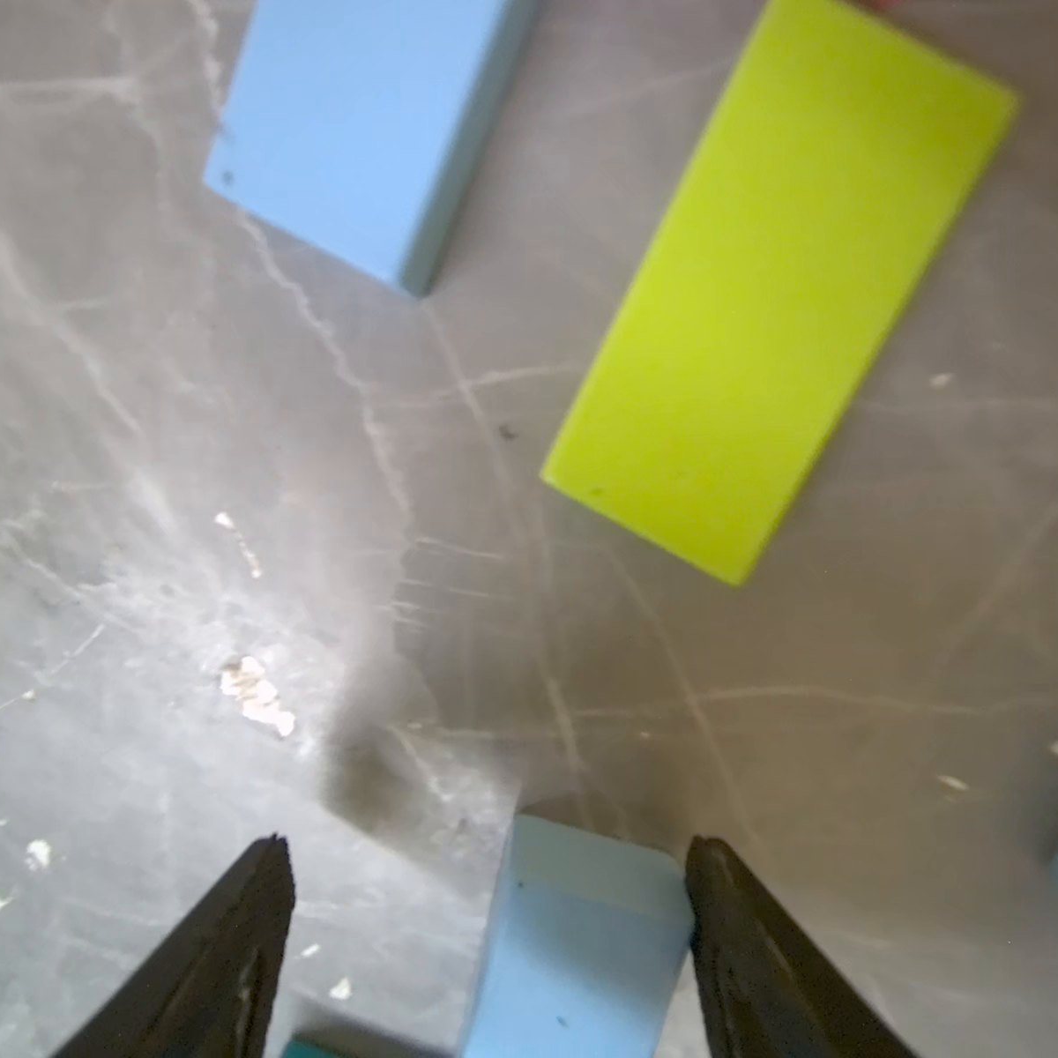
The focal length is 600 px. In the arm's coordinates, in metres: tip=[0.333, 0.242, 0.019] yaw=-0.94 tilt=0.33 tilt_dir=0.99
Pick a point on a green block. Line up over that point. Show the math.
Green block: pixel (853, 134)
Spot straight below the gripper: (485, 827)
Offset right in the image ≈ 0.044 m
Offset up in the image ≈ 0.098 m
Image right, in the arm's axes = (cos(yaw), sin(yaw)) = (cos(-0.94), sin(-0.94)) = (0.590, -0.808)
Image up, in the arm's axes = (-sin(yaw), cos(yaw)) = (0.808, 0.590)
Move = offset right × image right + offset up × image up = 0.044 × (0.590, -0.808) + 0.098 × (0.808, 0.590) = (0.105, 0.022) m
Goal = tip + move = (0.333, 0.242) + (0.105, 0.022) = (0.438, 0.264) m
Length of the move = √(0.105² + 0.022²) = 0.107 m
Already lined up (within 0.02 m)? 0.107 ≥ 0.02, so no
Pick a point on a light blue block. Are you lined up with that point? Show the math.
Light blue block: pixel (589, 931)
Spot straight below the gripper: (485, 827)
Offset right in the image ≈ 0.017 m
Offset up in the image ≈ -0.004 m
Image right, in the arm's axes = (cos(yaw), sin(yaw)) = (cos(-0.94), sin(-0.94)) = (0.590, -0.808)
Image up, in the arm's axes = (-sin(yaw), cos(yaw)) = (0.808, 0.590)
Move = offset right × image right + offset up × image up = 0.017 × (0.590, -0.808) + (-0.004) × (0.808, 0.590) = (0.007, -0.016) m
Goal = tip + move = (0.333, 0.242) + (0.007, -0.016) = (0.340, 0.226) m
Length of the move = √(0.007² + (-0.016)²) = 0.017 m
Lined up (within 0.02 m)? 0.017 < 0.02, so yes
